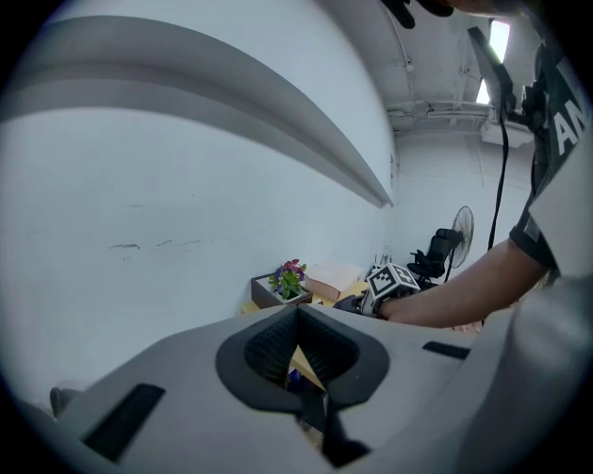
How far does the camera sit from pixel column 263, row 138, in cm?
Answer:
44.7
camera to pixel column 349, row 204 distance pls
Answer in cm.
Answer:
108.0
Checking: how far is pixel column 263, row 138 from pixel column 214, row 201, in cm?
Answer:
29.0
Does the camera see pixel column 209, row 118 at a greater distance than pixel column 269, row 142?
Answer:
No.
